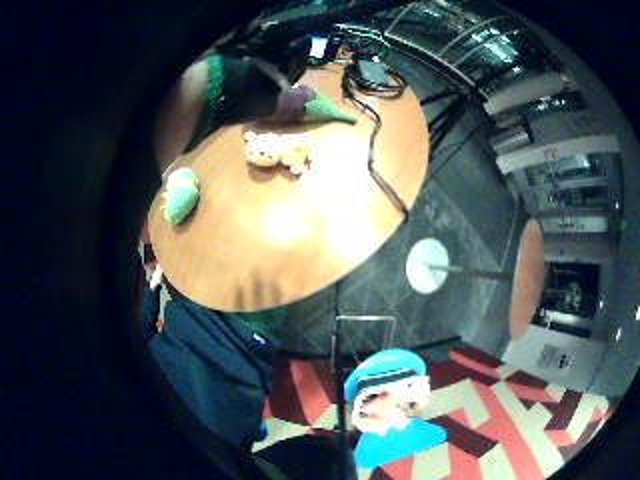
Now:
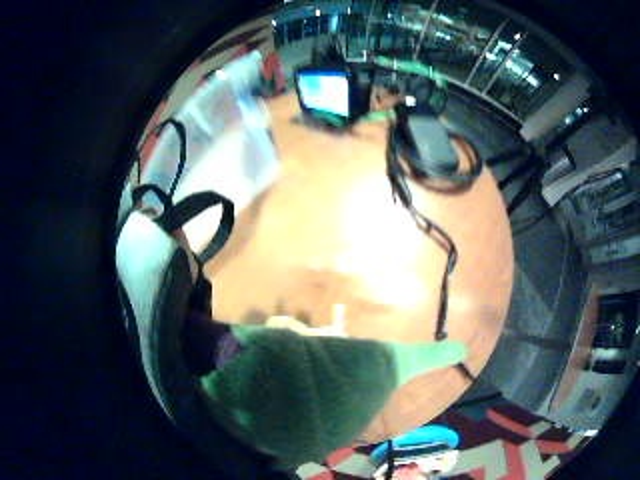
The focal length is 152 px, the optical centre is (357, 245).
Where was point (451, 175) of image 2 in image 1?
[382, 89]
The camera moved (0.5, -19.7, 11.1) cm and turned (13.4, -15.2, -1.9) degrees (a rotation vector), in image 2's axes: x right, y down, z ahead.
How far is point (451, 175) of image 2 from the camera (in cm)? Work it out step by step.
In image 1: (382, 89)
Lens distortion: too large to triangulate
Estimated depth ≈ 17.0 cm
